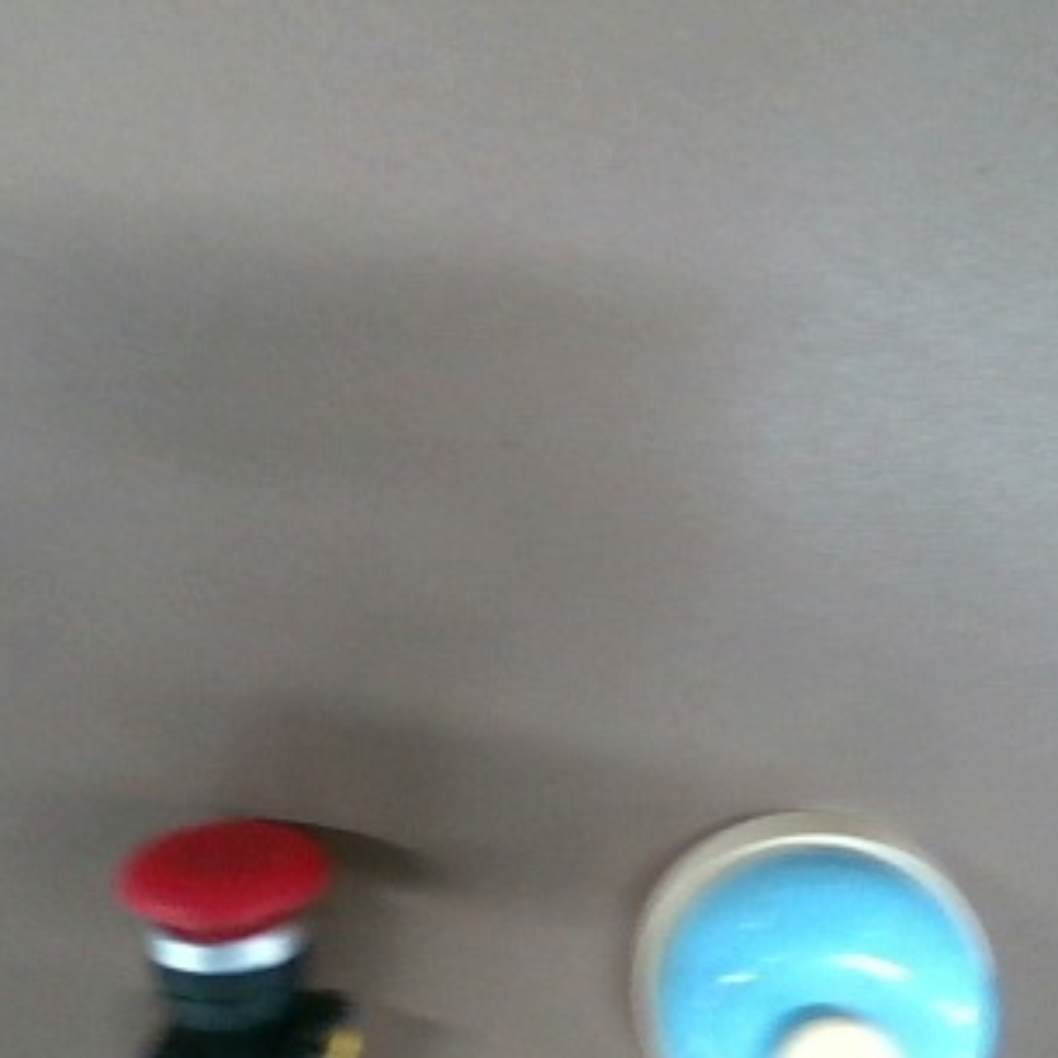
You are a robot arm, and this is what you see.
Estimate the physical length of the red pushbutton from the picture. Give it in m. 0.038 meters
